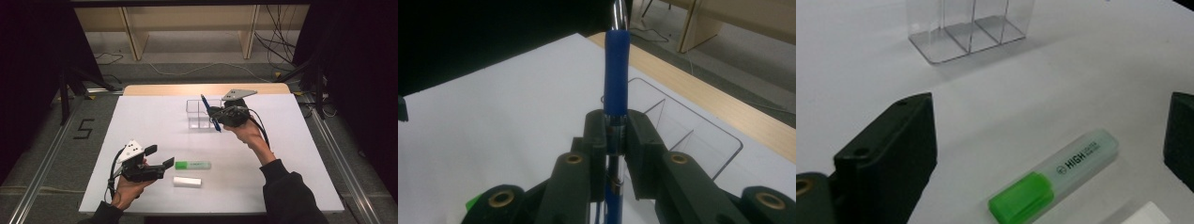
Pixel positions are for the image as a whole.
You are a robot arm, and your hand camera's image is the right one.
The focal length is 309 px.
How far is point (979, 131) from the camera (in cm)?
25.7
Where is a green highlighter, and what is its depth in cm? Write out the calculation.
Pixel: (1053, 179)
Opposite edges: (1043, 162), (1067, 195)
Apparent span = √((1067 - 1043)² + (195 - 162)²) = 41 px
Physical span ≈ 3.0 cm
Distance from the camera = focal length · physical span / apparent span = 309 · 3.0 / 41 = 22.6 cm
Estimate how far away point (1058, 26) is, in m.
0.418
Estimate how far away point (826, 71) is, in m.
0.274
